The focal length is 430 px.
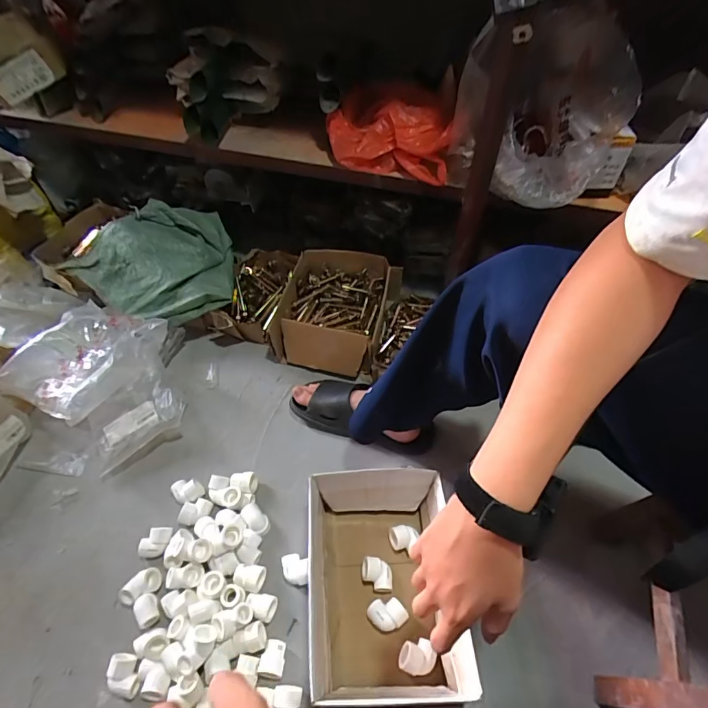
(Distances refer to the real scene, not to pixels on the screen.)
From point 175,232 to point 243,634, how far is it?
775mm

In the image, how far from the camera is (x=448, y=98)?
3.001 feet

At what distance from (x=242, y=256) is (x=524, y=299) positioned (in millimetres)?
835

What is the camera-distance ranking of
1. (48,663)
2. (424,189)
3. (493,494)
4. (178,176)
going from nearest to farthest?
(493,494) < (48,663) < (424,189) < (178,176)

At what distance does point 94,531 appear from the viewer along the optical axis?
72.8cm

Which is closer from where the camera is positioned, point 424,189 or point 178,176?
point 424,189

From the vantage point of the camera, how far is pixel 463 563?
0.336m

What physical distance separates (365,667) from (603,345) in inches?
21.66

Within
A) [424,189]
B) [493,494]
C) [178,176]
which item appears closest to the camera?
[493,494]

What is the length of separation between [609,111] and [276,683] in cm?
95.1

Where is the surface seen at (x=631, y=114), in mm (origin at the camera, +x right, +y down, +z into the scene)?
(398, -344, 623)

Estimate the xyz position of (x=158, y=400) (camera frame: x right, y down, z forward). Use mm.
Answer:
(-372, 88, 829)

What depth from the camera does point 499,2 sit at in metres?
0.469

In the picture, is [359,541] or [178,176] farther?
[178,176]

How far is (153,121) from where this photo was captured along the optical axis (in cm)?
90.1

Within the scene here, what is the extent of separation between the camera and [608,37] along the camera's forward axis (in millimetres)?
652

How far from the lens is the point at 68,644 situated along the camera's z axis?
0.636 m

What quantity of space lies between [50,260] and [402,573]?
0.955 meters

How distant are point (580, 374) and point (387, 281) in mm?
727

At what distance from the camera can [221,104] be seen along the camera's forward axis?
885mm

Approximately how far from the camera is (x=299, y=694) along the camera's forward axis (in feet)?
1.864

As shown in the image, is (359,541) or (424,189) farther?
(424,189)

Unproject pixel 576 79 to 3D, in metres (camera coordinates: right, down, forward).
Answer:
(0.370, -0.457, 0.723)
